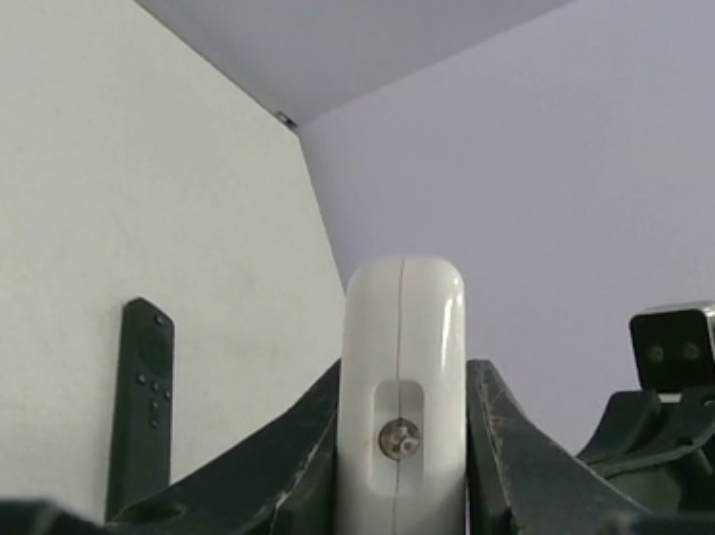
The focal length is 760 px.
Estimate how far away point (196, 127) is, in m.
0.68
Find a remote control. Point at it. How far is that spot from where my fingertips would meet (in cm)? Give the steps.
Where the fingertips would meet: at (419, 371), depth: about 14.9 cm
Remote control: at (142, 401), depth: about 43.7 cm
Forward = object depth - fingertip depth = 43.7 - 14.9 = 28.8 cm
Right of the fingertips: about -17.1 cm
Down from the fingertips: about 5.1 cm
Straight-line distance = sqrt(forward^2 + right^2 + down^2) = sqrt(28.8^2 + (-17.1)^2 + 5.1^2) = 33.9 cm
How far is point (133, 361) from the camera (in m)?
0.45
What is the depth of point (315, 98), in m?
0.94
